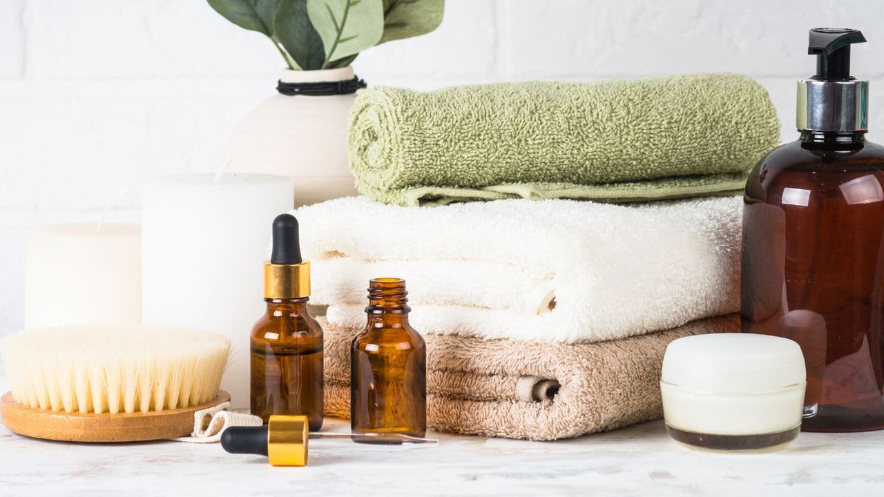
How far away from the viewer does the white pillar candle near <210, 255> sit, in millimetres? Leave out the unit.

823

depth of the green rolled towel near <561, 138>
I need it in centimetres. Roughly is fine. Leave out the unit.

82

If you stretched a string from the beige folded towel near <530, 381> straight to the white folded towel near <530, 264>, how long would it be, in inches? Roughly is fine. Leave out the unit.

2

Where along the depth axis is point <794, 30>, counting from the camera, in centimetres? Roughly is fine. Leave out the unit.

111

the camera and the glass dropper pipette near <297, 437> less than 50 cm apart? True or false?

False

